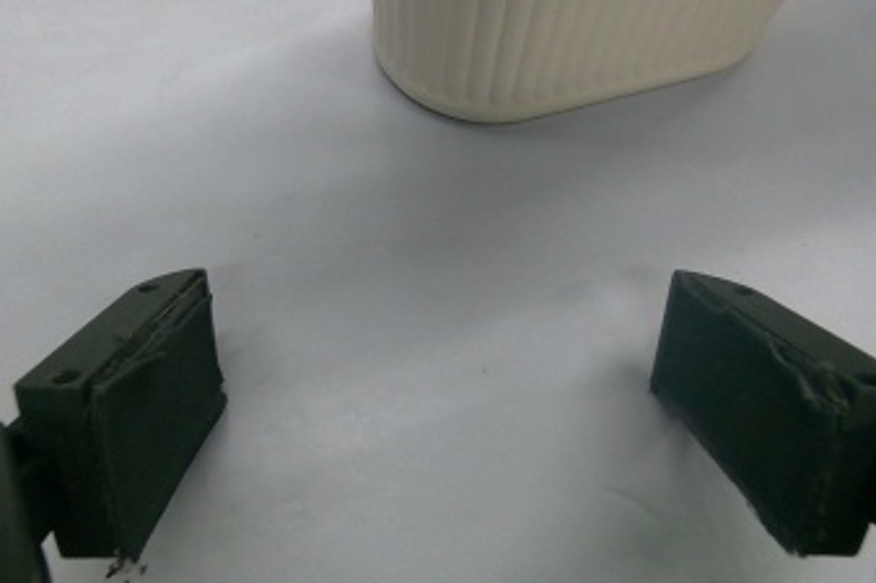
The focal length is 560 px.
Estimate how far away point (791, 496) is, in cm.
6.9
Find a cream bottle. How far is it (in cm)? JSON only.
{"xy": [566, 50], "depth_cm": 11.4}
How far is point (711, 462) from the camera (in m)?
0.098
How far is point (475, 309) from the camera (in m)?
0.110
